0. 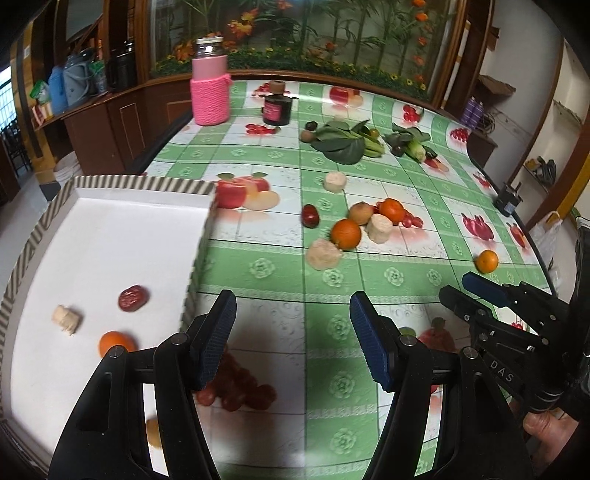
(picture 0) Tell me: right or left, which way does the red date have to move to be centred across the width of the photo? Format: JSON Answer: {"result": "right"}
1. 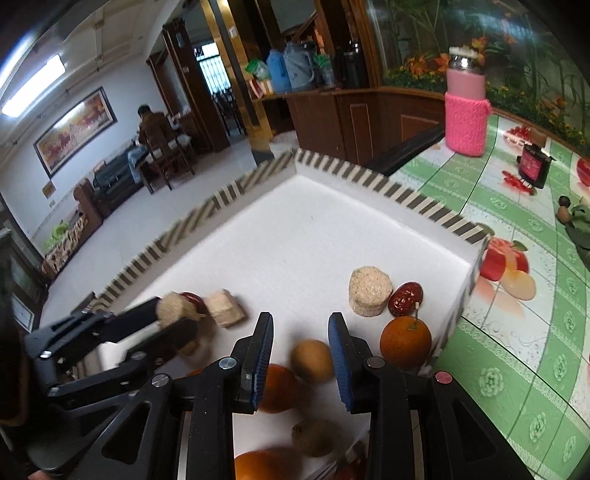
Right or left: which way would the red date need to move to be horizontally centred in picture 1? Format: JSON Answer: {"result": "left"}
